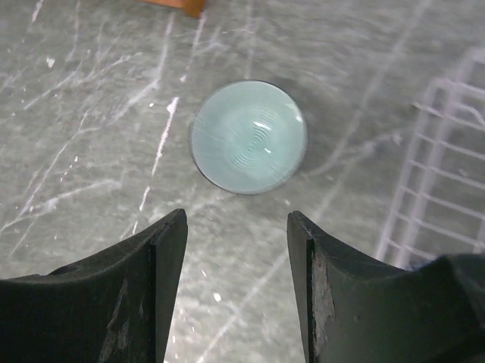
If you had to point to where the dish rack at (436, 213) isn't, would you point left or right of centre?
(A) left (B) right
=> (A)
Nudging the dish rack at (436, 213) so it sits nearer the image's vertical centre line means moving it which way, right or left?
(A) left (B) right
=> (A)
